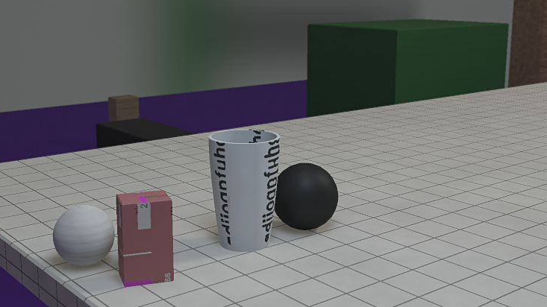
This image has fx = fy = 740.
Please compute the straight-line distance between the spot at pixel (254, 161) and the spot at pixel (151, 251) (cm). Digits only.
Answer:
10.3
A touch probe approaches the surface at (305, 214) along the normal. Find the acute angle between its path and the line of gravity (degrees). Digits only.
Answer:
74
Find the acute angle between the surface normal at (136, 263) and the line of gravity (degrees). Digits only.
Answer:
90
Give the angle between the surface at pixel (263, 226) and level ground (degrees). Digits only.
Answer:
82
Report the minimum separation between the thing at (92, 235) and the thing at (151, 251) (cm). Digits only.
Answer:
1.3
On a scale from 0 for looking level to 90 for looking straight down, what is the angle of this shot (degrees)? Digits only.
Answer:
13
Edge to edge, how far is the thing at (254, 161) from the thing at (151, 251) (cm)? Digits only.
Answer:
5.1
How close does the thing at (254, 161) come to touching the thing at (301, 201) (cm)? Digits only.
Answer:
1.0
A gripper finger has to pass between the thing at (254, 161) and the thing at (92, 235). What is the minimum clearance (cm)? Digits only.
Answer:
8.0
